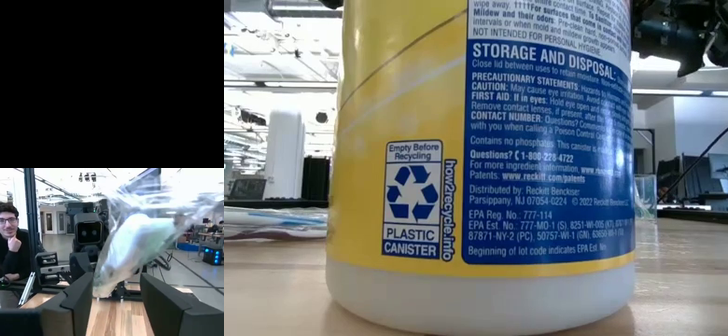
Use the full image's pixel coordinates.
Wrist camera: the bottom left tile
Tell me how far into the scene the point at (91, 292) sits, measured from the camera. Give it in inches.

3.7

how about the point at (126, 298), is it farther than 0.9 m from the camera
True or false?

False

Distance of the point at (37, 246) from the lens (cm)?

66.8

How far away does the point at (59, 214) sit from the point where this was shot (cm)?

411.3

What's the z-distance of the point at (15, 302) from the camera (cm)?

62.7

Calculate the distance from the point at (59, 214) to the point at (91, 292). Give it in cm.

440.5

